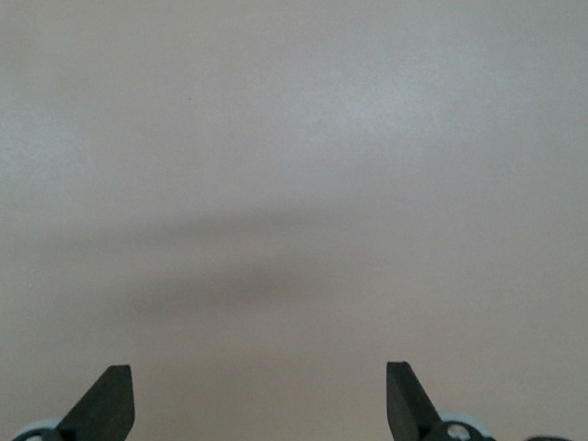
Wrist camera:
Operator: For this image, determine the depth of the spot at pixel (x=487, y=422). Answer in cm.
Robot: 64
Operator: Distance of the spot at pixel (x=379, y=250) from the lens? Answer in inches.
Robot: 24
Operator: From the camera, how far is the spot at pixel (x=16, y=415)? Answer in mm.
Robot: 685
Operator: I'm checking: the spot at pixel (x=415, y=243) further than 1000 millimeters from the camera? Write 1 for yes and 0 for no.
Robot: 0
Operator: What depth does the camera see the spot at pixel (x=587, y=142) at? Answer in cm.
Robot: 58
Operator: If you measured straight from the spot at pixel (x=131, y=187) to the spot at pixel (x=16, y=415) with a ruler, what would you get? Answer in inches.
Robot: 17
